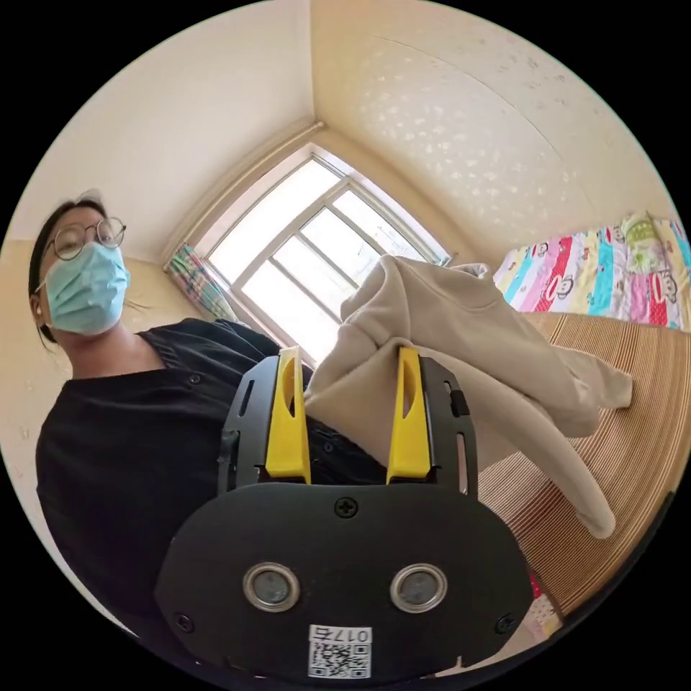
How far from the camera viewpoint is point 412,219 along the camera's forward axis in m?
1.79

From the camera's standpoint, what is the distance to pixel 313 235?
6.700ft

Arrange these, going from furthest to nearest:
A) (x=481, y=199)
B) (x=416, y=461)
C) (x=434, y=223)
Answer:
(x=434, y=223) → (x=481, y=199) → (x=416, y=461)

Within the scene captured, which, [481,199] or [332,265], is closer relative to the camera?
[481,199]

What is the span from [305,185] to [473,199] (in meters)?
1.86

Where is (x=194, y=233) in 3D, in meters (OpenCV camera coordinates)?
(-1.812, -1.422, 1.715)

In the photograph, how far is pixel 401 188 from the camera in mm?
1677

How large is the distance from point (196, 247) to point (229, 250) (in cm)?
43.3

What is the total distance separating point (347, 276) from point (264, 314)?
3.440 feet

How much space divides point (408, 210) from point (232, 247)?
2073 mm

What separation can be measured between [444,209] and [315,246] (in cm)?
148.2

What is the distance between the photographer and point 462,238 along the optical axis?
1.80 m

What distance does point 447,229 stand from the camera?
1.79 metres

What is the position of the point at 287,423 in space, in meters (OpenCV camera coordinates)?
(-0.023, 0.027, 0.074)

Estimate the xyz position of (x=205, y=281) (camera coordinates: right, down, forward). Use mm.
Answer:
(-1517, -776, 1752)

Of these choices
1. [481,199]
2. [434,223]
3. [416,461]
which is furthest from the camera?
[434,223]

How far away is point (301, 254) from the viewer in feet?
6.84

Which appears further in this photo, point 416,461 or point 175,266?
point 175,266

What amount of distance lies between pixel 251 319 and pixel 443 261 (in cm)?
224.0

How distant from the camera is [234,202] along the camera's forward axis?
1.67m

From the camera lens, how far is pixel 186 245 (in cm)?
169.3

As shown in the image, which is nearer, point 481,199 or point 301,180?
point 481,199

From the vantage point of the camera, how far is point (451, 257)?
186.3cm
